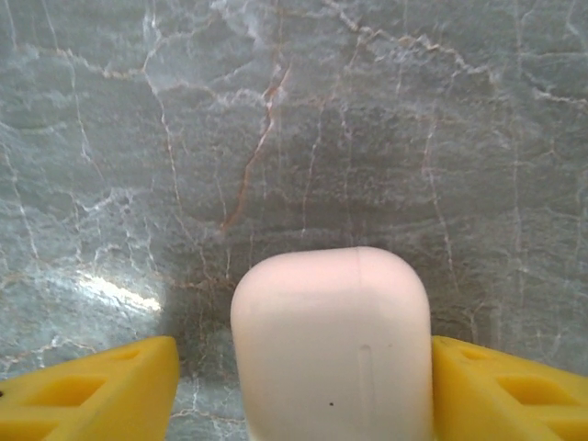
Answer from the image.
does the white charging case located at (x=331, y=349) exceed 20 centimetres in distance from the camera
Answer yes or no. -> No.
Pick the farther one: pixel (x=141, y=34) or pixel (x=480, y=419). -> Pixel (x=141, y=34).
What distance is pixel (x=114, y=422) from the camera at? No need to be exact. Spell it out. -> Six centimetres.
How much distance lies between the white charging case located at (x=331, y=349) and pixel (x=241, y=299), point to point? No need to be exact. Spell it out. -> Two centimetres.
